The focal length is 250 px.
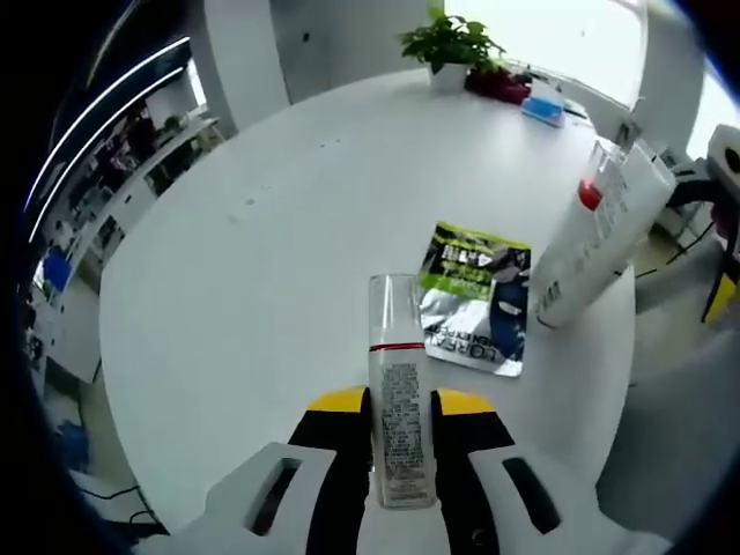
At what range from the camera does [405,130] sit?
0.46 m

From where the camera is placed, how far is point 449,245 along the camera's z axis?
26.3 cm

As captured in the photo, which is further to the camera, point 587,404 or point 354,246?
point 354,246

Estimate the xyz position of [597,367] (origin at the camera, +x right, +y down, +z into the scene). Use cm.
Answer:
(20.6, 8.3, 17.3)

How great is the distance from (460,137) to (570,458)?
1.789 ft

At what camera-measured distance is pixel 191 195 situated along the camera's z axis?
42.5 centimetres

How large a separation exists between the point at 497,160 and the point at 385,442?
44.7 cm

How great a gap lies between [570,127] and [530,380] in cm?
86.9

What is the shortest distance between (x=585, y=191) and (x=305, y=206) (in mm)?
332

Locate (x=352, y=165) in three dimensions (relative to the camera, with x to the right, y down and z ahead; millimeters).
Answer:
(-70, -201, 376)

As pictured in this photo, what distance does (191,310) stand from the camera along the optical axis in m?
0.24

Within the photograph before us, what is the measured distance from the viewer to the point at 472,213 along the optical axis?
29.3 centimetres

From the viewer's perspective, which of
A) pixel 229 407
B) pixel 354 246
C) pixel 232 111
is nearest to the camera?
pixel 229 407

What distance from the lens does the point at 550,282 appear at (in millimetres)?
161

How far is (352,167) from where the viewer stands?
37.3 cm

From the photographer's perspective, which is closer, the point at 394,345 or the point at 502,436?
the point at 502,436

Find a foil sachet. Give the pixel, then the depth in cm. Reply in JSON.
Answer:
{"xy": [478, 298], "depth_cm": 22.3}

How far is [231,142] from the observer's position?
1.955ft

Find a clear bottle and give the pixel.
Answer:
(399, 393)
